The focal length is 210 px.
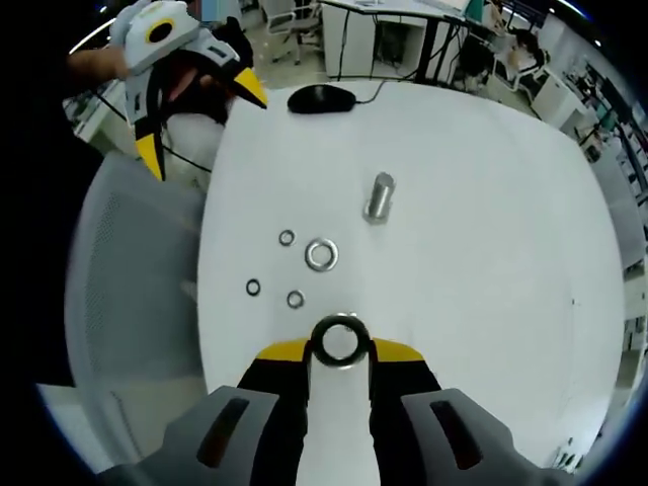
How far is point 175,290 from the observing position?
0.216 meters

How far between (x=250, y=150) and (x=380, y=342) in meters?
0.299

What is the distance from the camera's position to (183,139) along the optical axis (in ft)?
2.228

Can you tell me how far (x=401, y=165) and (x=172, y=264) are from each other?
1.060 ft

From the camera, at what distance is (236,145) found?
28.5 centimetres

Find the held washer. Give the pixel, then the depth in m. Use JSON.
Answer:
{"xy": [338, 322], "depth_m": 0.130}

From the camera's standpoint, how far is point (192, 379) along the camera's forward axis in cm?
19.2

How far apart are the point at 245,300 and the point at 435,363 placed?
8.62 inches

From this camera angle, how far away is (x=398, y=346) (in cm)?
9.4

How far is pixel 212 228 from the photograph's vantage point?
9.64 inches

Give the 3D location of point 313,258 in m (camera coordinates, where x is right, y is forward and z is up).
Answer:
(-0.019, 0.227, -0.011)

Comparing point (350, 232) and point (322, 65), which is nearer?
point (350, 232)

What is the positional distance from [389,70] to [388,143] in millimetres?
1859

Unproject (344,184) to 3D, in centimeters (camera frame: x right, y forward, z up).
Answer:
(1.6, 25.2, 7.6)

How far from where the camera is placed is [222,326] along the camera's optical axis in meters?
0.209

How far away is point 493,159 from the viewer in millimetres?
262

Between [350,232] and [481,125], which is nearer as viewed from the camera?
[350,232]
